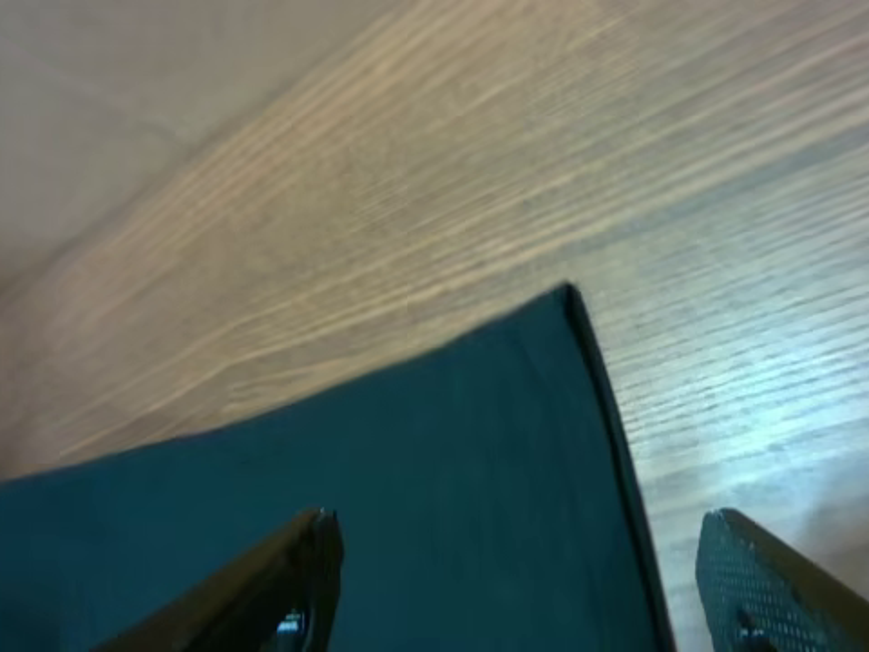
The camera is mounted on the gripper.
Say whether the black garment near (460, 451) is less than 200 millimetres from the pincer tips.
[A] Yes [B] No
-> A
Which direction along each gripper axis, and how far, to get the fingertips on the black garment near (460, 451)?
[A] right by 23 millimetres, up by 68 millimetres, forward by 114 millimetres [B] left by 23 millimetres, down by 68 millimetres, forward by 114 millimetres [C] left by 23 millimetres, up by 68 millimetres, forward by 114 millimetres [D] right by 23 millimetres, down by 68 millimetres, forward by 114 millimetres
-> B
